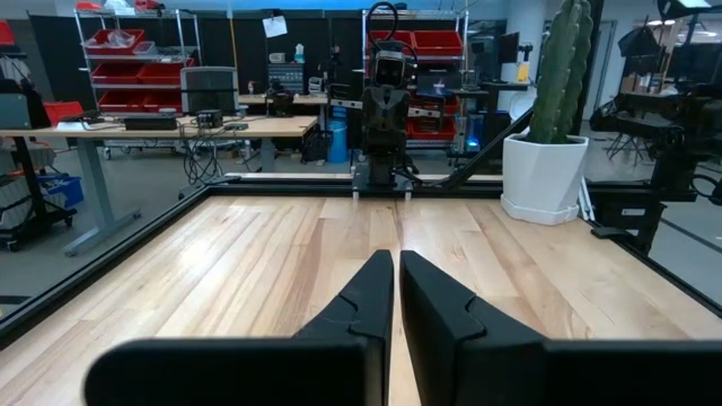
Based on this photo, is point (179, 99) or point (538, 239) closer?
point (538, 239)

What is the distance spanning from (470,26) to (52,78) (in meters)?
5.329

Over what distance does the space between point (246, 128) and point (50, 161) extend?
1.728 metres

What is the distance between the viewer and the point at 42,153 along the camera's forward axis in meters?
2.577

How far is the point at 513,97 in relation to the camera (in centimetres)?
382.2

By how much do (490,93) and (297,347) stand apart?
4.225 metres

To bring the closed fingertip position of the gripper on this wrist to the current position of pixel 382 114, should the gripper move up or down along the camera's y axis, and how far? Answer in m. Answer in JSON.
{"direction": "up", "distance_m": 0.158}

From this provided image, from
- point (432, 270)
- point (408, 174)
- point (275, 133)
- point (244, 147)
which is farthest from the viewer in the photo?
point (244, 147)

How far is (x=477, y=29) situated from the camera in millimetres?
4471

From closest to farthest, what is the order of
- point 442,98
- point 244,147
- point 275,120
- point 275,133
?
point 275,133, point 275,120, point 244,147, point 442,98

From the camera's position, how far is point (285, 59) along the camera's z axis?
4.751 m

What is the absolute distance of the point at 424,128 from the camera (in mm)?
4491

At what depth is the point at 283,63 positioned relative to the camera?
471.5 centimetres

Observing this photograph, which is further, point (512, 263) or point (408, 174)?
point (408, 174)

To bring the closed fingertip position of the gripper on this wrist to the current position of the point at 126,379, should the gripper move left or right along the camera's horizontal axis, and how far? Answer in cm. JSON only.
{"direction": "left", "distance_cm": 3.4}

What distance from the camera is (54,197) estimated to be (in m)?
2.769

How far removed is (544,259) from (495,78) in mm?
4140

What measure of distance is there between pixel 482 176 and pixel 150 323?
0.694 meters

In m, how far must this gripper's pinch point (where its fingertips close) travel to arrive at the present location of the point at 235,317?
0.333

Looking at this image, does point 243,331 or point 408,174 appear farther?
point 408,174

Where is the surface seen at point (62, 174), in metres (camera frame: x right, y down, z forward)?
(-2.535, -0.269, 3.038)

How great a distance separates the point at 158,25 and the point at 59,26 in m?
1.167

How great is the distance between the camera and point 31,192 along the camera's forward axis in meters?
2.489

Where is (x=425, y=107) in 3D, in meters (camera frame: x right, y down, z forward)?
(0.743, -1.185, 4.391)

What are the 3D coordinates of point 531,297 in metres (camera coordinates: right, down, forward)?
(0.197, 0.107, 0.427)

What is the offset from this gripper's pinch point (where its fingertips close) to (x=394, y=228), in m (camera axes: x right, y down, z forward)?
(0.041, 0.018, 0.506)

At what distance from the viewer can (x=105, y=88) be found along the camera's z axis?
4620 mm
